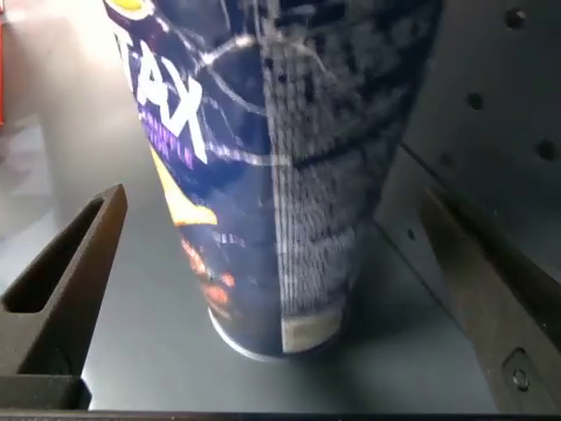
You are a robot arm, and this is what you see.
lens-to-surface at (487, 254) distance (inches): 3.7
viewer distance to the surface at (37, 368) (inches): 2.6
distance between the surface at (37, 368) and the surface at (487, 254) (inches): 3.9
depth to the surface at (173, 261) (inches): 8.2
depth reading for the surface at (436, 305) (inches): 7.5
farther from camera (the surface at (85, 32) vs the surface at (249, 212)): surface at (85, 32)
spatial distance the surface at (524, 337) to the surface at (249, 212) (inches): 2.4
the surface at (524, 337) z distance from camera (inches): 3.2
